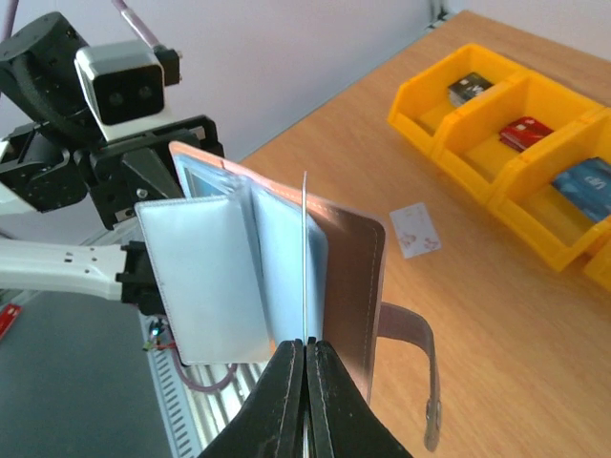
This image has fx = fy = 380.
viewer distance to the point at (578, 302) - 42.7 centimeters
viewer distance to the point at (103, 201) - 26.2 centimeters
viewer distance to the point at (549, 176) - 49.6 centimeters
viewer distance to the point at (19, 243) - 46.3 centimeters
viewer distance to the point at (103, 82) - 20.9 centimeters
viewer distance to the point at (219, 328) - 18.7 centimeters
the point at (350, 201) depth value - 62.1 centimeters
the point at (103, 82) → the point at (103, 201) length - 8.8 centimeters
